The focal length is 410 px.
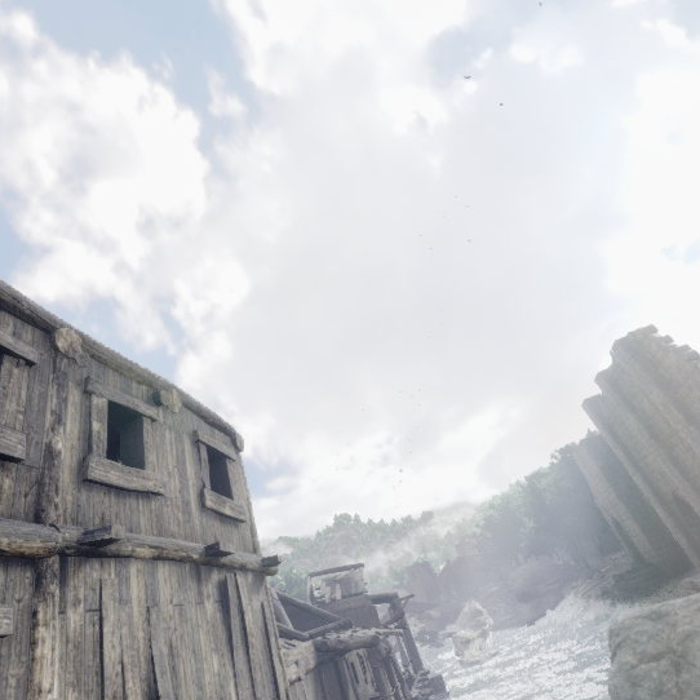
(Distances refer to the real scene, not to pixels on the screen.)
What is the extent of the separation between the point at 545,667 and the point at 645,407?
17.6 m

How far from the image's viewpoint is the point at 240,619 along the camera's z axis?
20.9 feet

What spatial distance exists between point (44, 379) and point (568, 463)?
159 ft

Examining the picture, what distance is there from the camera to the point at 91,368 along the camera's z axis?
18.8ft

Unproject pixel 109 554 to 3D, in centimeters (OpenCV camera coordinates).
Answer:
(-261, 223, 448)

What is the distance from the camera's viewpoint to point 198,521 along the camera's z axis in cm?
646

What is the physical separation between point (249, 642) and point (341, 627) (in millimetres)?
15281

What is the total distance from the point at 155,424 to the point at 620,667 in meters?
18.0

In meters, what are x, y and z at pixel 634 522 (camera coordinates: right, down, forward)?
(22.11, 13.45, 32.08)

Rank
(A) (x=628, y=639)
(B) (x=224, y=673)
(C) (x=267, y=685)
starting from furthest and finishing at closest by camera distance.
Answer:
(A) (x=628, y=639), (C) (x=267, y=685), (B) (x=224, y=673)

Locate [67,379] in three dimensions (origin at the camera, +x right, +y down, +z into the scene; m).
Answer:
(-3.57, 0.38, 5.22)

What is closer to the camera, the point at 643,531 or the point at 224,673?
the point at 224,673

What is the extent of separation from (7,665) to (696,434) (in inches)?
1038

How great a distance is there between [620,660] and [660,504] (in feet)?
53.4

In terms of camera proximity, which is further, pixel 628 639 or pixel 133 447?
pixel 628 639

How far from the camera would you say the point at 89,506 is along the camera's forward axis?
4.65 metres

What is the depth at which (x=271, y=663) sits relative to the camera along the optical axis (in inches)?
262

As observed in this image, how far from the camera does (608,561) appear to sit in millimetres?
49276

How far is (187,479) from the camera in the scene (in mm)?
6683

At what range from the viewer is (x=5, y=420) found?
13.5ft

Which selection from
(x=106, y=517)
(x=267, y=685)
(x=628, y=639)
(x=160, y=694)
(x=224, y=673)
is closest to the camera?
(x=160, y=694)

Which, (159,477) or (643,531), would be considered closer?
(159,477)

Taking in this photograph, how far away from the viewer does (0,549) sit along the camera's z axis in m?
3.46
